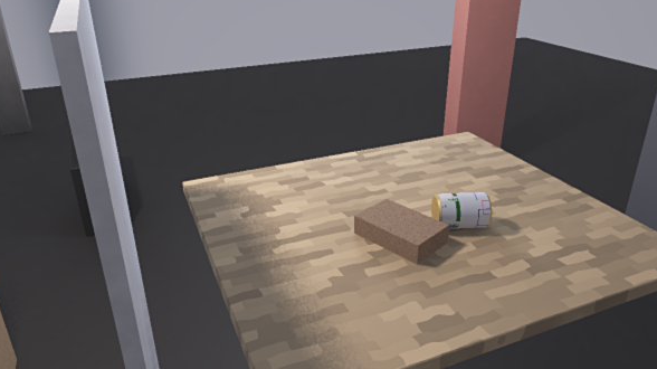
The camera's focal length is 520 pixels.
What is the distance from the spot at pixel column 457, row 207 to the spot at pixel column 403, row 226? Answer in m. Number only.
0.12
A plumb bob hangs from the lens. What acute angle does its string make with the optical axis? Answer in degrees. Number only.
63
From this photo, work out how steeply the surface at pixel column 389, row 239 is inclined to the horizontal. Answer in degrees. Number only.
89
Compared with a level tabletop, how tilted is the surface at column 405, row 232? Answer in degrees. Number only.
1
